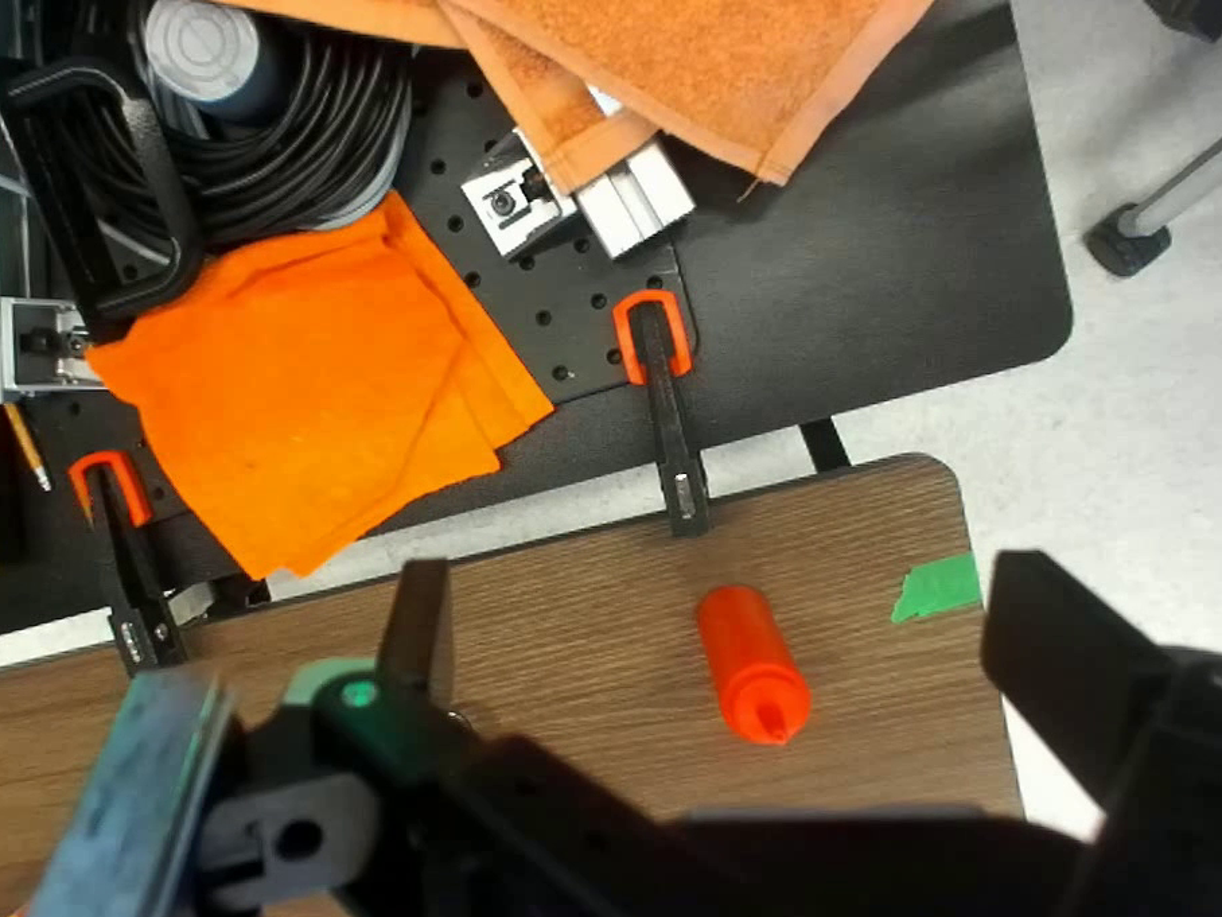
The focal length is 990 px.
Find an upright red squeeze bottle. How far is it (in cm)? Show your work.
Position in the image: (747, 660)
Edge pixels: (712, 682), (788, 649)
Apparent span = √((788 - 712)² + (682 - 649)²) = 83 px
Actual span ≈ 3.4 cm
Distance = focal length × actual span / apparent span = 990 × 3.4 / 83 = 40.6 cm
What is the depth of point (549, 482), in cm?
46.2
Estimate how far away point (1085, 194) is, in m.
1.063
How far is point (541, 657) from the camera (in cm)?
48.6
